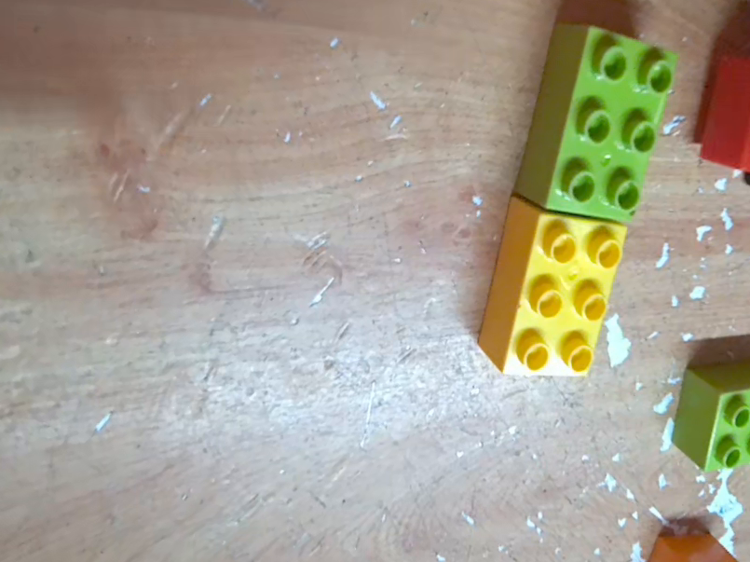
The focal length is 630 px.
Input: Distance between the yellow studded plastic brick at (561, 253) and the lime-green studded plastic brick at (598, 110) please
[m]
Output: 0.040 meters
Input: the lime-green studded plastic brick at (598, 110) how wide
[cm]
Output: 3.6 centimeters
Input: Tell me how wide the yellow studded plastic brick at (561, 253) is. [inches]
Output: 1.4 inches
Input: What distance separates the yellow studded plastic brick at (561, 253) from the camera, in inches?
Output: 7.3 inches
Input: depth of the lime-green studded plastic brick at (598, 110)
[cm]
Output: 17.3 centimeters
